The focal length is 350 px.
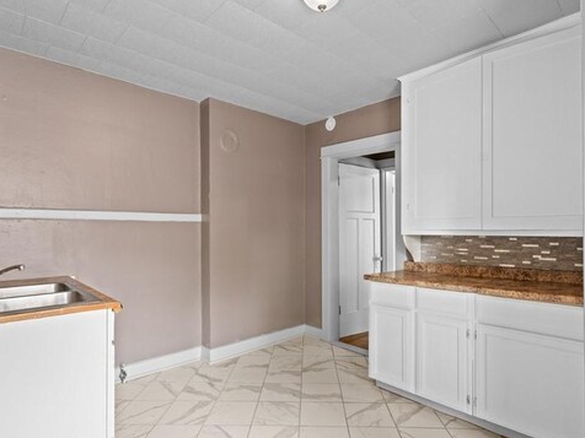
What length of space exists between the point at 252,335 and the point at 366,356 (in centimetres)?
123

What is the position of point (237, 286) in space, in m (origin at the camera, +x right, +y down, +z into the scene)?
(-0.57, 0.71, 3.67)

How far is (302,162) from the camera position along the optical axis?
4.39 m

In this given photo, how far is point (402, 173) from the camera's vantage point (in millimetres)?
2979

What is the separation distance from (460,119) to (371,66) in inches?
31.6

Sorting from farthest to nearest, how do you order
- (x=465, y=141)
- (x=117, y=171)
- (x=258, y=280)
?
(x=258, y=280) → (x=117, y=171) → (x=465, y=141)

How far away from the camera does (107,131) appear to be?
9.93 ft

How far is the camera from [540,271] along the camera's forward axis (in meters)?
2.44

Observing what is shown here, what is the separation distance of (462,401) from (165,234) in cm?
279

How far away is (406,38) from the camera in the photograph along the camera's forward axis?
2.39 meters

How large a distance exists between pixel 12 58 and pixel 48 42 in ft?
1.14

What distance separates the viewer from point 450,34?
2357 millimetres

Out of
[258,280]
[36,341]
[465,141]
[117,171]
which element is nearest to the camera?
[36,341]

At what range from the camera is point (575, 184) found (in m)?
2.09

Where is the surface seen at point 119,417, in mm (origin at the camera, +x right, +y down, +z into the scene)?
(-1207, 1397, 2427)

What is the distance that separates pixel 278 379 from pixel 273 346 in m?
0.87

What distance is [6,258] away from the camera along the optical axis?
2512 mm

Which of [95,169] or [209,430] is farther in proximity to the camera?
[95,169]

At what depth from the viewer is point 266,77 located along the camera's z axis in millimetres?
3062

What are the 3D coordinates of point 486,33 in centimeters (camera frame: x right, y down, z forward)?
(128, -122, 233)

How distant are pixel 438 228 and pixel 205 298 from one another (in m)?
2.28

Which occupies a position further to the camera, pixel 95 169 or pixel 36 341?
pixel 95 169

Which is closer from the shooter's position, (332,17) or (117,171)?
(332,17)
